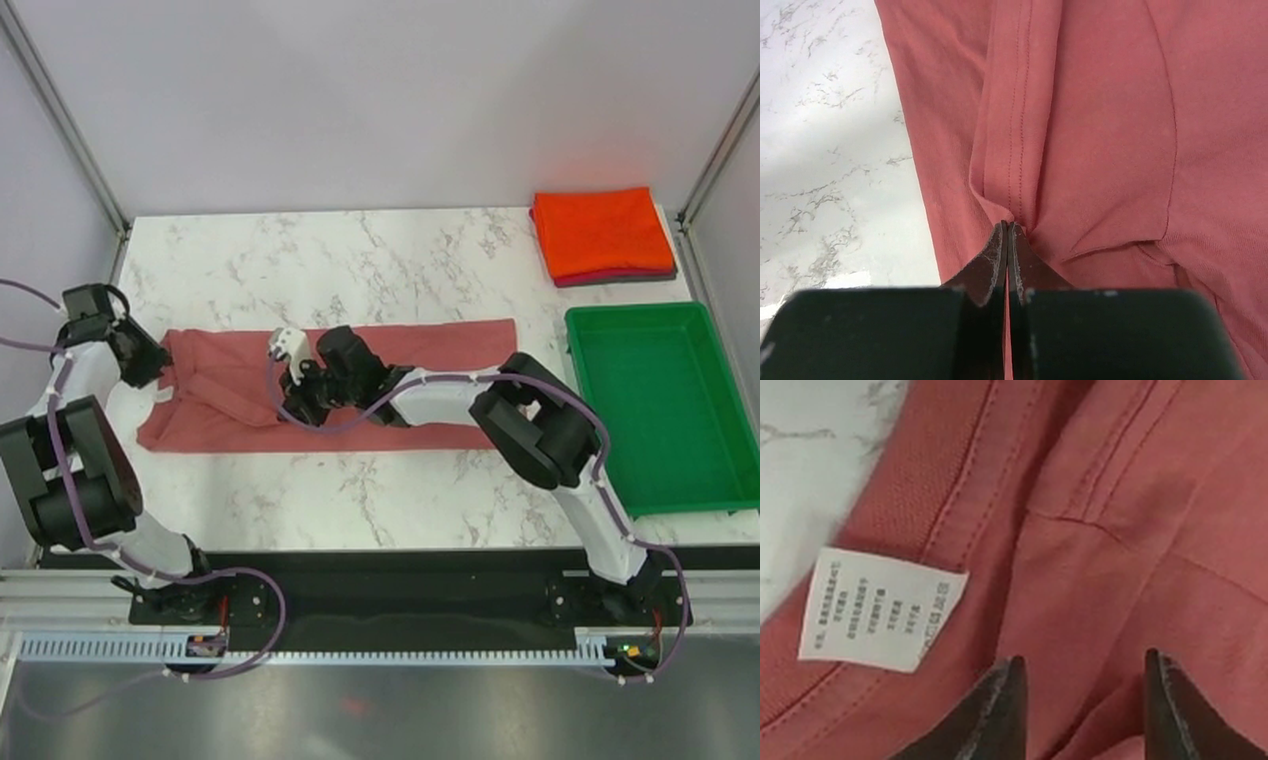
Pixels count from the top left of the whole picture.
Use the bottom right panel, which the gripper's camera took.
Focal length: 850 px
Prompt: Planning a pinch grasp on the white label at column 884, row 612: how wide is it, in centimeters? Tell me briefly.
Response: It measures about 3.0 centimeters.

